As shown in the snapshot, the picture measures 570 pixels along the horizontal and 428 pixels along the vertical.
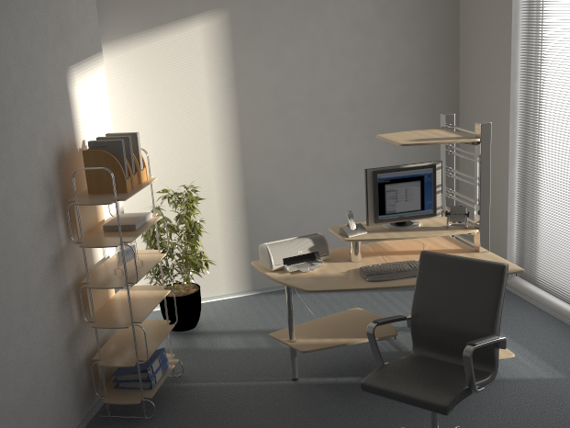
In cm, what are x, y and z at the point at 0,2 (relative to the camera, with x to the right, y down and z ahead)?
(-143, -106, 413)

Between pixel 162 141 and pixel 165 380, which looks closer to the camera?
pixel 165 380

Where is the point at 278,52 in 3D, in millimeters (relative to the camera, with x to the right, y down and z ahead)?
(-52, -1267, 6526)

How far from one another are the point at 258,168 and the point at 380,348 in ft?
6.16

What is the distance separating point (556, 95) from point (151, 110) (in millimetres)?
2991

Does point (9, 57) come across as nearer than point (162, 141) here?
Yes

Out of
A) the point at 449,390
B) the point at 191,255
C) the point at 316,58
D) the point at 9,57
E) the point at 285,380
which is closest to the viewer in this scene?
the point at 449,390

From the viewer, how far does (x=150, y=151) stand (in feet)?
21.0

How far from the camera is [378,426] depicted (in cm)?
465

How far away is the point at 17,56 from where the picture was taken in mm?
4279

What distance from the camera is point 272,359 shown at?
5.62 meters

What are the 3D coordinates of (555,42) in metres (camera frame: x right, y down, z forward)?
(1.88, -1.19, 5.80)

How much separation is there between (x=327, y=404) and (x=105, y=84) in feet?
8.26

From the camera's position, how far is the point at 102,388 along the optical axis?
503 cm

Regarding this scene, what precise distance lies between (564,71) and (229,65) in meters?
2.47

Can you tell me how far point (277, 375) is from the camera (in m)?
5.38

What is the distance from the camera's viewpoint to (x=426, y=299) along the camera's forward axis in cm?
432

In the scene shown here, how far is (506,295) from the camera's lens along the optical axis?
6.51m

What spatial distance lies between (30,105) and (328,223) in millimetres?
3187

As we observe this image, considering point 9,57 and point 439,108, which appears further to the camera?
point 439,108

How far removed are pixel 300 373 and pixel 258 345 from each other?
1.88 ft

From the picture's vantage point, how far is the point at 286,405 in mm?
4966

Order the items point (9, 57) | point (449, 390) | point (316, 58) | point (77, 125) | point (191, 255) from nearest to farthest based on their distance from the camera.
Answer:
point (449, 390) < point (9, 57) < point (77, 125) < point (191, 255) < point (316, 58)
